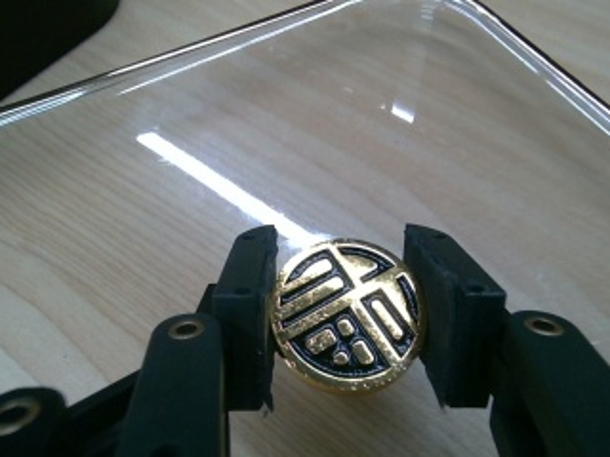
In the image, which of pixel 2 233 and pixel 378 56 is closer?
pixel 2 233

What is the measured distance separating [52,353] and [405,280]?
107mm

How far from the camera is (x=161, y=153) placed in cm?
16.0

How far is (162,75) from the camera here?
0.181m

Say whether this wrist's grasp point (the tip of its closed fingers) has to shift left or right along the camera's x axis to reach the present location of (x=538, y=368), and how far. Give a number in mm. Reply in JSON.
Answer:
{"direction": "right", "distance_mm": 23}

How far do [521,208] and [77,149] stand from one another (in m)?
0.168

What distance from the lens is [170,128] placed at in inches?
6.52

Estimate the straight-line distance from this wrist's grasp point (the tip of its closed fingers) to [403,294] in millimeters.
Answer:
30

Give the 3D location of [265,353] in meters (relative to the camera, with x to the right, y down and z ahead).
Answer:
(-0.007, 0.022, 0.074)

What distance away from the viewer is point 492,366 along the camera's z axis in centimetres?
7.3

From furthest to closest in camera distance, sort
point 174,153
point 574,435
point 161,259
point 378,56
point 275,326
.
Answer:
point 378,56
point 174,153
point 161,259
point 275,326
point 574,435

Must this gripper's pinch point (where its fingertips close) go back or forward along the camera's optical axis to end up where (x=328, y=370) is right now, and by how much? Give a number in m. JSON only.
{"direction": "back", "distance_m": 0.035}

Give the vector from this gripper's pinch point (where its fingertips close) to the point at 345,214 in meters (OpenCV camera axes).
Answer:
(0.005, -0.012, 0.034)

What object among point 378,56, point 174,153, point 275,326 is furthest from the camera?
point 378,56

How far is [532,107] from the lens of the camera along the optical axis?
171mm

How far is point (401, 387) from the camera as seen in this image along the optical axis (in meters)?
0.119

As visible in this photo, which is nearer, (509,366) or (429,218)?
(509,366)

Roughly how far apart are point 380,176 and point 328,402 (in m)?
0.081

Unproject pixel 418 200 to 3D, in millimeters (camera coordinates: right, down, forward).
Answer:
(41, -10, 149)

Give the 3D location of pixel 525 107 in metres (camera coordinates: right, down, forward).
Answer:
(0.091, -0.050, 0.171)

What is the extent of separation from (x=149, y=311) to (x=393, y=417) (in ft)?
0.261

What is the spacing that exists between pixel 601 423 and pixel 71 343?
0.131 meters

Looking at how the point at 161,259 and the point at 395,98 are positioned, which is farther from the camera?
the point at 395,98

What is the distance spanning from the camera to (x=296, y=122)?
16.7 cm

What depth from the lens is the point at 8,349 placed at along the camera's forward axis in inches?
4.90

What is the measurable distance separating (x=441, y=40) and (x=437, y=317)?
0.157m

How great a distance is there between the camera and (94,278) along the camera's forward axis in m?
0.135
